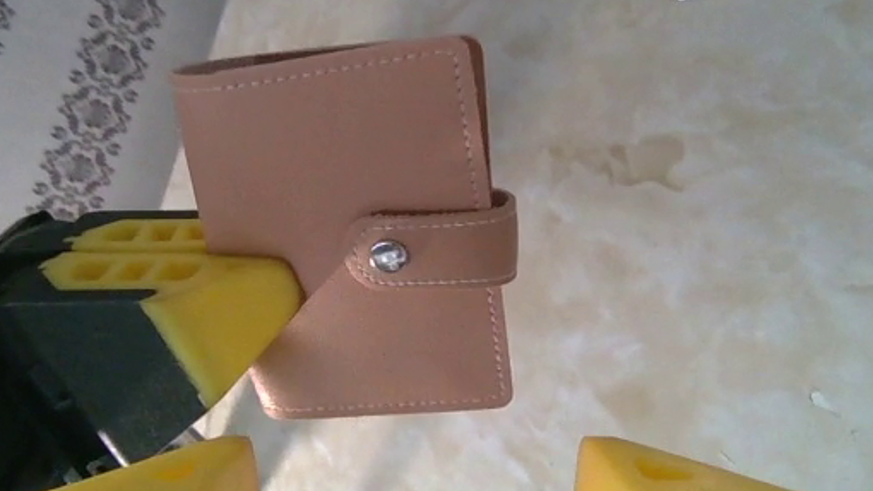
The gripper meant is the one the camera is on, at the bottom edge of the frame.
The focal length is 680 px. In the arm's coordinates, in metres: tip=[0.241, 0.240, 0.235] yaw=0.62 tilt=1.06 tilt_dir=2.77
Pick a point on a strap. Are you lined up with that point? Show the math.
Strap: pixel (449, 250)
Going straight down, the gripper lands at: (844, 465)
Error right in the picture ≈ -0.036 m
Error up in the picture ≈ 0.051 m
Picture right, in the arm's axes = (cos(yaw), sin(yaw)) = (cos(0.62), sin(0.62)) = (0.814, 0.581)
Picture up, in the arm's axes = (-sin(yaw), cos(yaw)) = (-0.581, 0.814)
Move = error right * picture right + error up * picture up = -0.036 * (0.814, 0.581) + 0.051 * (-0.581, 0.814) = (-0.059, 0.021) m
Goal = tip + move = (0.241, 0.240) + (-0.059, 0.021) = (0.182, 0.261) m
Length of the move = sqrt((-0.059)^2 + 0.021^2) = 0.063 m
Lined up (within 0.02 m)? 0.063 >= 0.02, so no
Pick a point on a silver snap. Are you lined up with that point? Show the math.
Silver snap: pixel (387, 252)
Going straight down, the gripper lands at: (844, 465)
Error right in the picture ≈ -0.048 m
Error up in the picture ≈ 0.051 m
Picture right, in the arm's axes = (cos(yaw), sin(yaw)) = (cos(0.62), sin(0.62)) = (0.814, 0.581)
Picture up, in the arm's axes = (-sin(yaw), cos(yaw)) = (-0.581, 0.814)
Move = error right * picture right + error up * picture up = -0.048 * (0.814, 0.581) + 0.051 * (-0.581, 0.814) = (-0.069, 0.014) m
Goal = tip + move = (0.241, 0.240) + (-0.069, 0.014) = (0.172, 0.254) m
Length of the move = sqrt((-0.069)^2 + 0.014^2) = 0.070 m
Lined up (within 0.02 m)? 0.070 >= 0.02, so no
